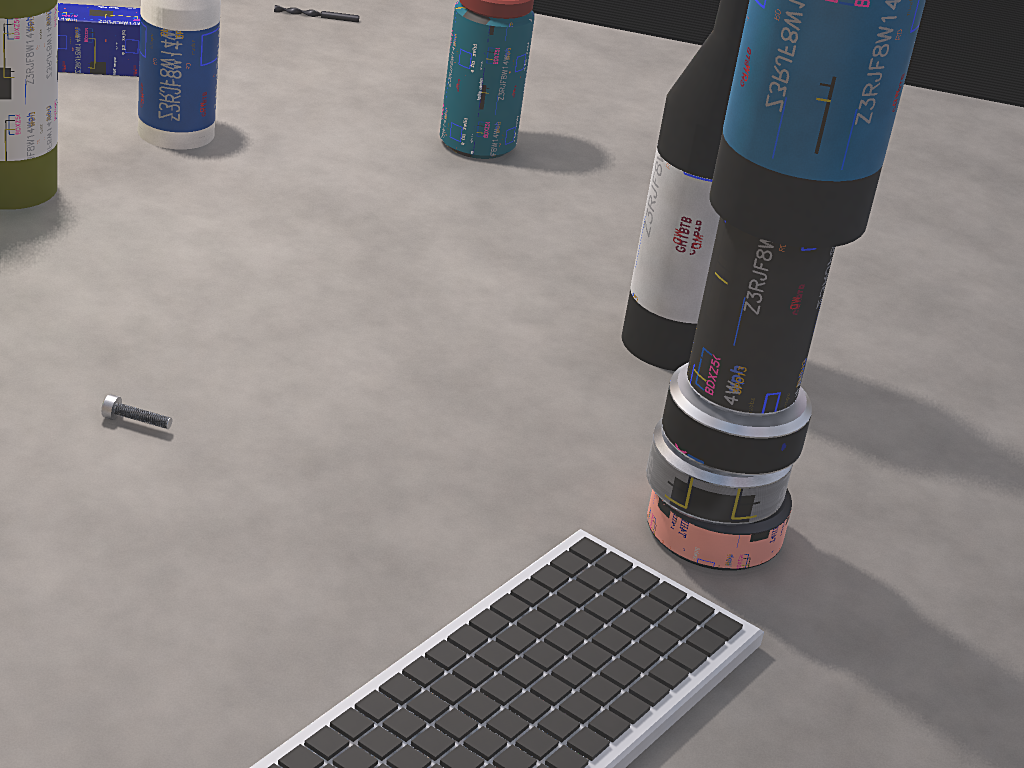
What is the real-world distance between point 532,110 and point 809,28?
0.73 meters

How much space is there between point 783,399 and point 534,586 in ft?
0.59

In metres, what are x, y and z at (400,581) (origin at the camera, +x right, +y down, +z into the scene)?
(-0.064, 0.114, 1.082)

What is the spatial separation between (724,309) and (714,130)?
0.21 m

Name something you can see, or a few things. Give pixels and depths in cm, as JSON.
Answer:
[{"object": "can", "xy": [756, 322], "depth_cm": 104.5}]

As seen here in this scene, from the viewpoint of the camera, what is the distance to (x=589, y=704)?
0.99 m

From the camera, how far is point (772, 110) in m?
0.97

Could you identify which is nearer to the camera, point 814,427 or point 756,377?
point 756,377

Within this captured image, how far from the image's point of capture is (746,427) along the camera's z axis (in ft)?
3.52

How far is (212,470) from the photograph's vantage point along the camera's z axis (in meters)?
1.15

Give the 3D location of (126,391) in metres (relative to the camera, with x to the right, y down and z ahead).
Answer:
(-0.248, 0.005, 1.209)

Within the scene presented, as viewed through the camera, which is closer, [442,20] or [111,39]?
[111,39]

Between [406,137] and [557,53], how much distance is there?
0.26 m

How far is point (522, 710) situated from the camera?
979 mm

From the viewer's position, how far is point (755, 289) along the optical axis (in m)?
1.03

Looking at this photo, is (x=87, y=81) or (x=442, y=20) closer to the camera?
(x=87, y=81)

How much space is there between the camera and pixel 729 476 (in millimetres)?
1091

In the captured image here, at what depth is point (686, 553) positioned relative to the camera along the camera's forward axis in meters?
1.13
